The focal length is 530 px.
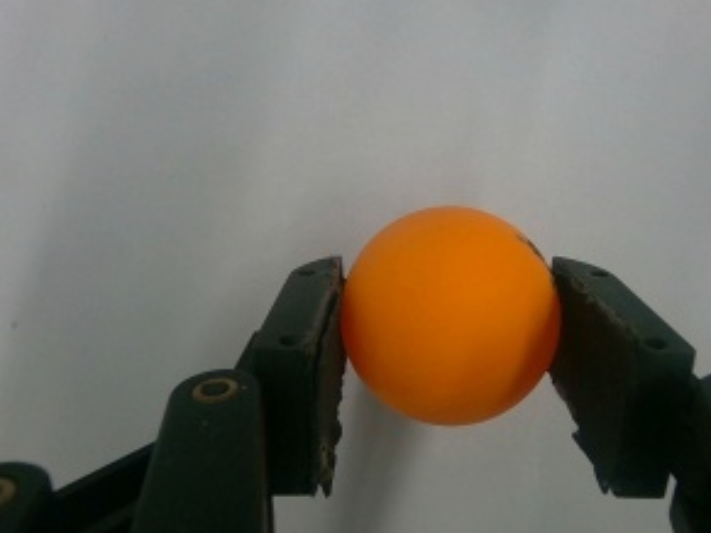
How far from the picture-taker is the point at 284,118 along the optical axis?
14.7 centimetres

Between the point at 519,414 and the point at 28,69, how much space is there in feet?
0.530

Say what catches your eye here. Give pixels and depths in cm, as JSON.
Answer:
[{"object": "orange ball", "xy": [450, 316], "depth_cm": 7.3}]

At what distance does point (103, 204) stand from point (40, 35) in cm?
4.8

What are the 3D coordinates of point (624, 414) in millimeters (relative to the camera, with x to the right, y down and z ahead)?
(36, 20, 67)

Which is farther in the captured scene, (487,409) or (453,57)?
(453,57)

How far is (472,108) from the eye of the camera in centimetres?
14.7

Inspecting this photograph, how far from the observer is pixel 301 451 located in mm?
72

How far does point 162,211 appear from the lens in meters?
0.147

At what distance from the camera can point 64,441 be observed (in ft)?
0.477

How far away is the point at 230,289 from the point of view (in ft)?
0.479

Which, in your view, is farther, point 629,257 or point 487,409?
point 629,257

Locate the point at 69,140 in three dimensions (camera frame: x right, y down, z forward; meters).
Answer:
(-0.075, -0.033, 0.147)

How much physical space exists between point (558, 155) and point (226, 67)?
0.095 m

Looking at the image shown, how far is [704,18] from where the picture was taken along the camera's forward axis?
14.6 centimetres

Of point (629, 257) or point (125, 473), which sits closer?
point (125, 473)

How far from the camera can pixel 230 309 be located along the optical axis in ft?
0.478

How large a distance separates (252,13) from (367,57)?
0.033 meters
